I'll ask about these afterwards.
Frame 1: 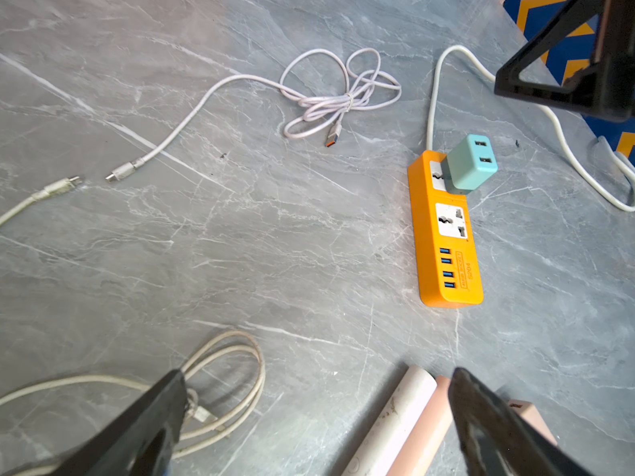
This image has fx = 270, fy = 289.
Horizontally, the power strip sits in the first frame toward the right.
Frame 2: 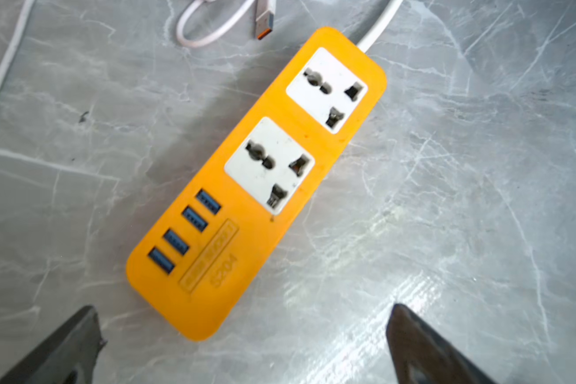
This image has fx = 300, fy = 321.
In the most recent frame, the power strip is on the left.
